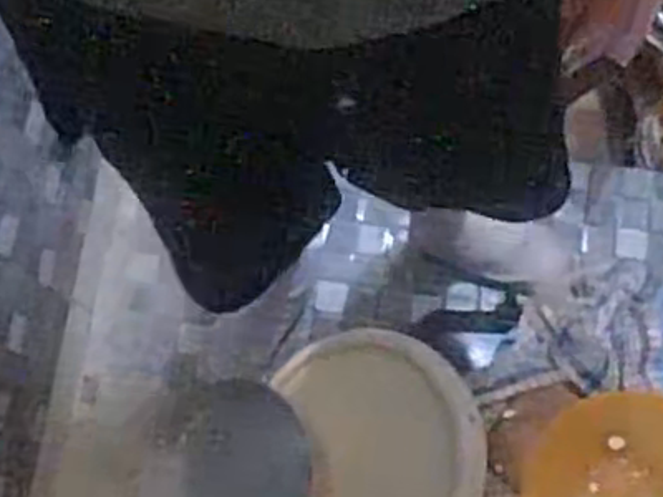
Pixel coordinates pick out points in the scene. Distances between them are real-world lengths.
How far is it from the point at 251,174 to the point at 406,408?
51.2 centimetres

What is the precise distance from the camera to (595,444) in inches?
43.48

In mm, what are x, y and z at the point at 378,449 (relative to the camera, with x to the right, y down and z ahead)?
(54, 231, 1193)

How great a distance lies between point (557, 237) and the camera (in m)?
1.335

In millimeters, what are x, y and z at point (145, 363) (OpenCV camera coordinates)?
(-234, 145, 1316)

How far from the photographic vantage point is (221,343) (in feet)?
4.290

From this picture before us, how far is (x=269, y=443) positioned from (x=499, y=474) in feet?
0.936

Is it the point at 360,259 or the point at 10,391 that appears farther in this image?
the point at 360,259

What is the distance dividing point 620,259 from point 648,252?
0.040m

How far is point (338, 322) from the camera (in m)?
1.304

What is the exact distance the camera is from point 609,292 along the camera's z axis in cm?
129.7

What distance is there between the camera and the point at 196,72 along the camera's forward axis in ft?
2.380

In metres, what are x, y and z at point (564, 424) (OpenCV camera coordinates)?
(0.250, 0.189, 1.110)

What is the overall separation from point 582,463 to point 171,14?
66.4 cm

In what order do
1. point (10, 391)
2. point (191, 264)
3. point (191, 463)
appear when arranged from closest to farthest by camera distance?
point (191, 264) → point (10, 391) → point (191, 463)

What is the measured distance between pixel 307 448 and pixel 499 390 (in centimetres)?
23.8

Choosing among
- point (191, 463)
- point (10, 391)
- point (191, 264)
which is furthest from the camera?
point (191, 463)

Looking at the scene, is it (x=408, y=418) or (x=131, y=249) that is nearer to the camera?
(x=408, y=418)

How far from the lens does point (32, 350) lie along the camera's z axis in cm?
115.2

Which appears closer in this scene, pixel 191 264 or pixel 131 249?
pixel 191 264

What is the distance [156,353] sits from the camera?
131.8 centimetres

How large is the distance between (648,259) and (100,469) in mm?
732

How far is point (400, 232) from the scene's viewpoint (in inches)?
53.49
